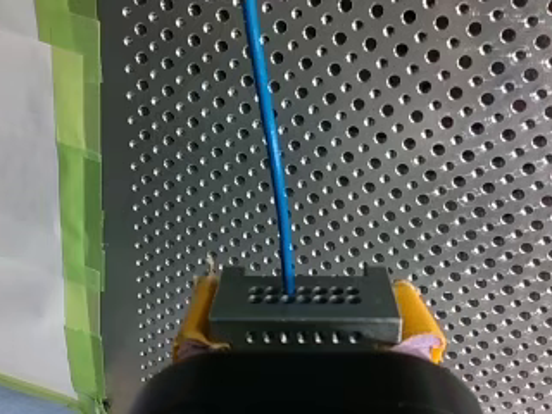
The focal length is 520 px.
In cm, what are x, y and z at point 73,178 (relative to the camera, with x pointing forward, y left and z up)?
(46.0, 17.5, 2.4)

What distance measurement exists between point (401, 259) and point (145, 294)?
250 mm

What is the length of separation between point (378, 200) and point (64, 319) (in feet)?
1.213

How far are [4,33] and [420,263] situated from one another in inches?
14.40

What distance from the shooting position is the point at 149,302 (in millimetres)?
510

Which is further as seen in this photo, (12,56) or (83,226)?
(83,226)

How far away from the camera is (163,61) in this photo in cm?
38.2

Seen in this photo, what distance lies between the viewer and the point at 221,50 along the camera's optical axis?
368mm

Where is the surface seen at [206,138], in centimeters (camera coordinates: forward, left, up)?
(40.6, 5.4, 5.3)

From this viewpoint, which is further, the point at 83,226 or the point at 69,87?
the point at 83,226

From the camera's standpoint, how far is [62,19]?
38.9cm

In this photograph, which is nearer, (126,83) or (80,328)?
(126,83)

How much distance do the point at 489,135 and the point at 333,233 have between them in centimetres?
13.7

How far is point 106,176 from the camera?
449 millimetres

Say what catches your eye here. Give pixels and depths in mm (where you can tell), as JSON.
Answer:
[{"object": "thin blue cable", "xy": [273, 156]}, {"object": "dark grey rectangular connector", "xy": [304, 299]}, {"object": "perforated metal table", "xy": [489, 173], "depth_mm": 355}]

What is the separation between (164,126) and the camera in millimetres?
408

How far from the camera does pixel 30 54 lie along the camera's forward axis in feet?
1.352

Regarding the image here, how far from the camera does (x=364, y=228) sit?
404mm
